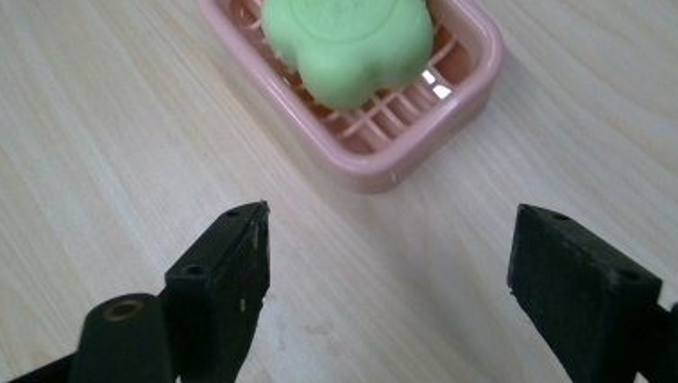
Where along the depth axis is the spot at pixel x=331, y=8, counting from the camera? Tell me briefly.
13.7 cm or so.
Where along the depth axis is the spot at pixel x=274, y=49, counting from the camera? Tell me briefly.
15.0 cm or so.
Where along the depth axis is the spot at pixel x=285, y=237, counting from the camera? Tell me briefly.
18.0 cm or so.
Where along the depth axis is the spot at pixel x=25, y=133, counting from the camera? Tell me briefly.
20.9 cm or so.
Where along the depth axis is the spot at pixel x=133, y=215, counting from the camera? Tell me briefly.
19.2 cm or so.
